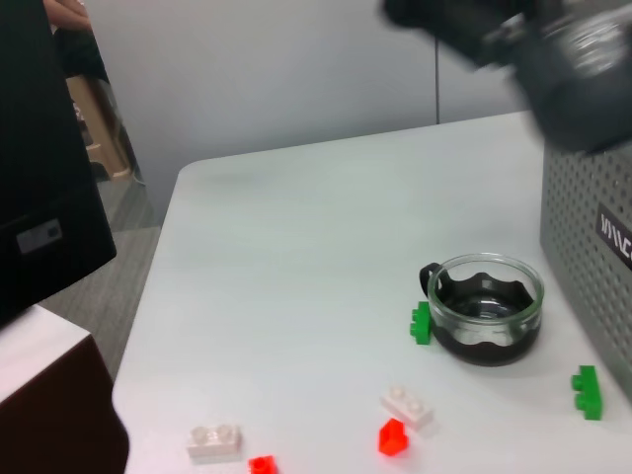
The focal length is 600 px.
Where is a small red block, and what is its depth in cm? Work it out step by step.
Pixel: (393, 439)
Opposite edges: (379, 437), (407, 437)
Size in pixels = 407 - 379 = 28 px
Real size ≈ 1.7 cm
Depth = focal length * real size / size in pixels = 600 * 1.7 / 28 = 36.4 cm
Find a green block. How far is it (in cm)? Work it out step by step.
Pixel: (585, 382)
Opposite edges: (582, 365), (591, 419)
Size in pixels = sqrt((591 - 582)^2 + (419 - 365)^2) = 55 px
Real size ≈ 3.3 cm
Depth = focal length * real size / size in pixels = 600 * 3.3 / 55 = 36.0 cm
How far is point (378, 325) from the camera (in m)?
0.455
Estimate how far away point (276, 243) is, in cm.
56.6
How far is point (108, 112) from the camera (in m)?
2.342
